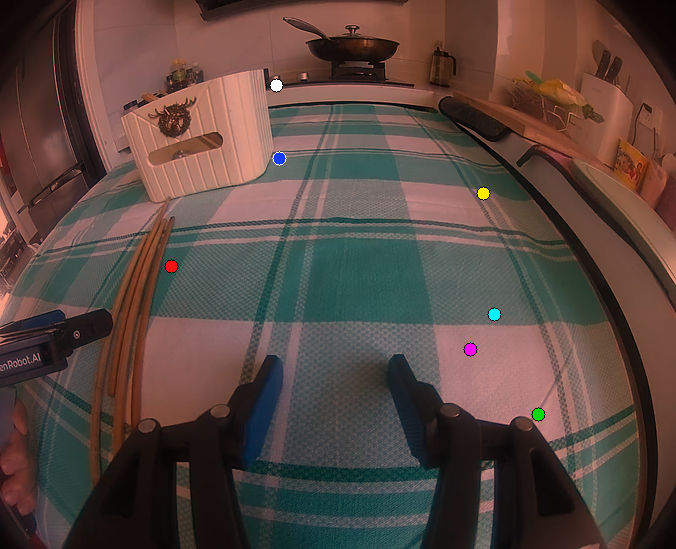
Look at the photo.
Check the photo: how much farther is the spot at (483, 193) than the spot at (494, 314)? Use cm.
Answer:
Approximately 9.6cm.
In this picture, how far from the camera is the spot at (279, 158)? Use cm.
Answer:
About 30.1cm from the camera.
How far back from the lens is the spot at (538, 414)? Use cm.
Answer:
Roughly 9.6cm from the viewpoint.
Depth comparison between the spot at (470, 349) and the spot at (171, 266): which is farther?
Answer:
The spot at (171, 266) is further.
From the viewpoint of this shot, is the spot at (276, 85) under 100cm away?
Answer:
Yes
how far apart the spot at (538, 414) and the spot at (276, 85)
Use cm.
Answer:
86.8cm
